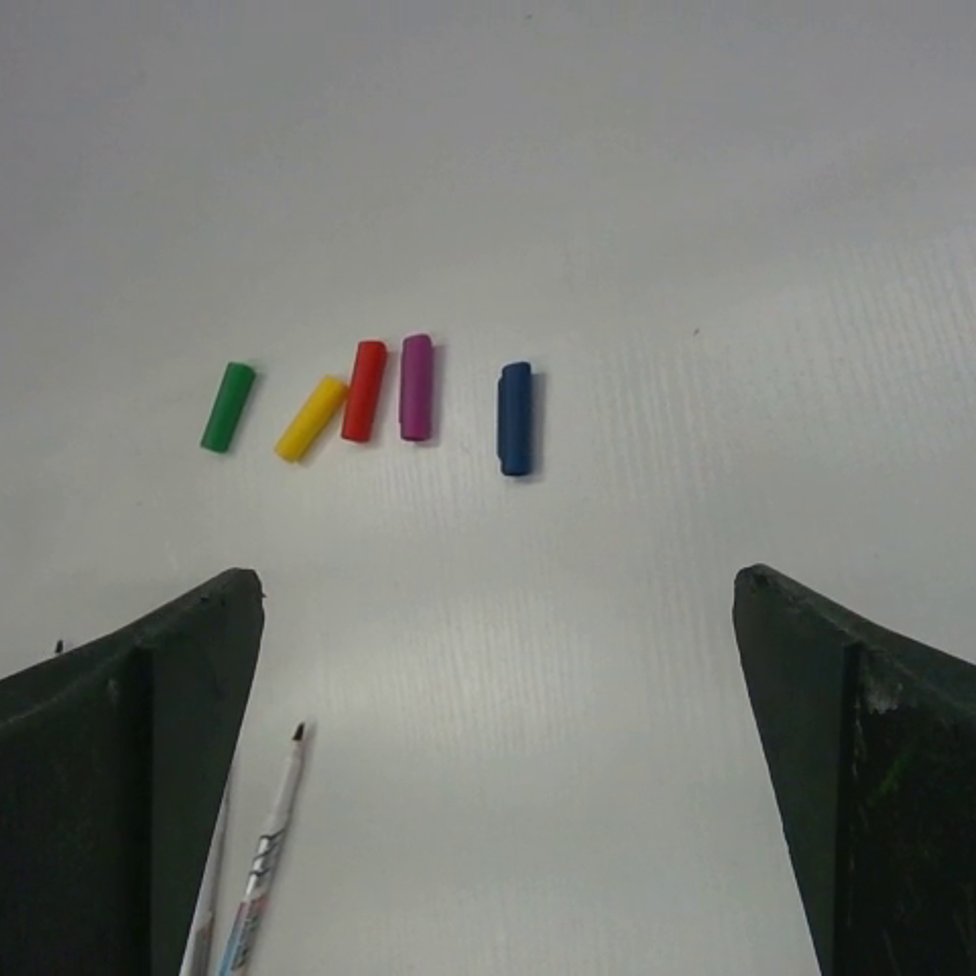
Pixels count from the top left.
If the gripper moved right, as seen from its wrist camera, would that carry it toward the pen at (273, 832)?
no
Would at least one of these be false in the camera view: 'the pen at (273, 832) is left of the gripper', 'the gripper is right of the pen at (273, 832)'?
no
